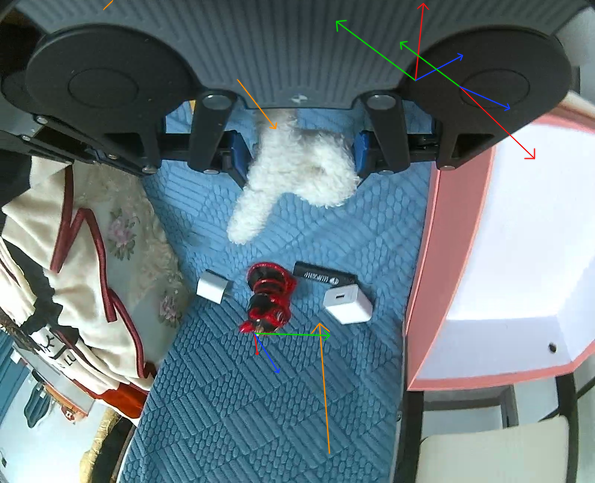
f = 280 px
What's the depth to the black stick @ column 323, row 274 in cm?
36.0 cm.
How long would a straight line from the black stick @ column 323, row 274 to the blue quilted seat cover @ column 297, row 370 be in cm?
13.9 cm.
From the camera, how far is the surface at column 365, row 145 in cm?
10.0 cm.
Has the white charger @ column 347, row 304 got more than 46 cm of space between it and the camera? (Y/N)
N.
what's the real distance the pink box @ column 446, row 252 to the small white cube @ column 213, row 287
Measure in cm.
32.9 cm.
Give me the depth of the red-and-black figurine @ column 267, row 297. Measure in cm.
35.4 cm.
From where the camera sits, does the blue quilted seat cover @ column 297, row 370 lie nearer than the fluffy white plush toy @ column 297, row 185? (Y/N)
N.
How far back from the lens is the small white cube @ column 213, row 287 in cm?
41.0 cm.
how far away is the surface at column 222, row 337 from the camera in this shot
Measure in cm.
40.5 cm.
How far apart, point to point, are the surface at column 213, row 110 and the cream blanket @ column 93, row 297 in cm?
32.5 cm.
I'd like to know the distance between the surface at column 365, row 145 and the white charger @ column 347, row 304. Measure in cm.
27.4 cm.
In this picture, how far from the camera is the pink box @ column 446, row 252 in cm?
20.4 cm.
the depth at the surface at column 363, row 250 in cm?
33.1 cm.
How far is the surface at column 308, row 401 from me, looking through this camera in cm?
32.6 cm.
